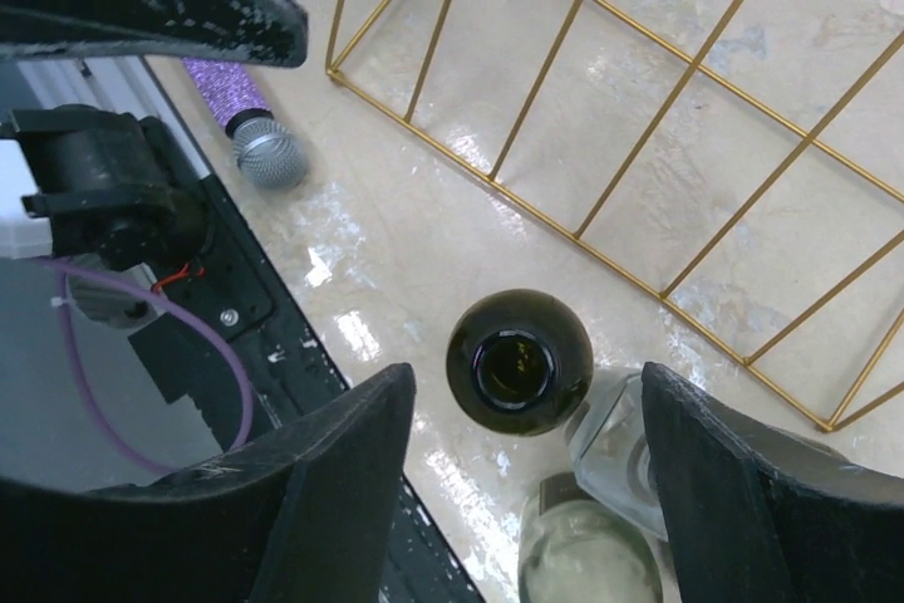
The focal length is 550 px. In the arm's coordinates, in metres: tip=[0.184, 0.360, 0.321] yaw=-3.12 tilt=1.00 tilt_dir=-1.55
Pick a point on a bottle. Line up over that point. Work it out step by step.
Bottle: pixel (517, 354)
Spot straight below the gripper: (523, 406)
Error right in the picture ≈ -0.002 m
Error up in the picture ≈ 0.015 m
Picture right, in the arm's axes = (cos(yaw), sin(yaw)) = (cos(-3.12), sin(-3.12)) = (-1.000, -0.022)
Picture up, in the arm's axes = (-sin(yaw), cos(yaw)) = (0.022, -1.000)
Move = error right × picture right + error up × picture up = -0.002 × (-1.000, -0.022) + 0.015 × (0.022, -1.000) = (0.002, -0.015) m
Target = tip + move = (0.184, 0.360) + (0.002, -0.015) = (0.186, 0.345) m
Length of the move = √(0.002² + (-0.015)²) = 0.015 m
Lined up already (within 0.02 m)? 0.015 < 0.02, so yes
